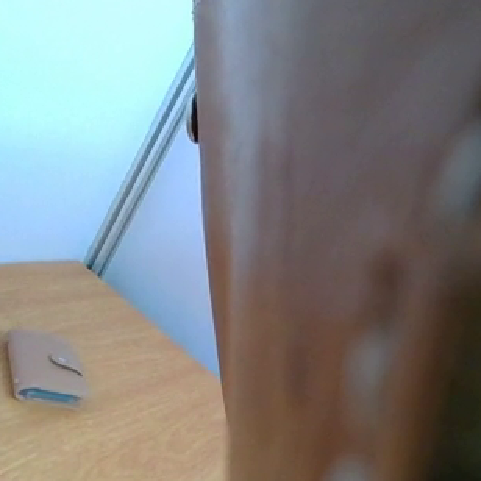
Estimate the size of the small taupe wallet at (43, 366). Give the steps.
Real size: about 7.7 cm
Endpoints: (10, 363), (82, 371)
Size in pixels = sqrt((82 - 10)^2 + (371 - 363)^2) = 72 px
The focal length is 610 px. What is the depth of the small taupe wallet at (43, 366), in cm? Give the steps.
Depth = focal length * real size / size in pixels = 610 * 7.7 / 72 = 65.2 cm
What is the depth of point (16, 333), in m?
0.686
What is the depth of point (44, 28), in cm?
67.8
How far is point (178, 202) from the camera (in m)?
0.941
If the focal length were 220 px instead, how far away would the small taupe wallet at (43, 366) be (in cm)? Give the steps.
Depth = focal length * real size / size in pixels = 220 * 7.7 / 72 = 23.5 cm
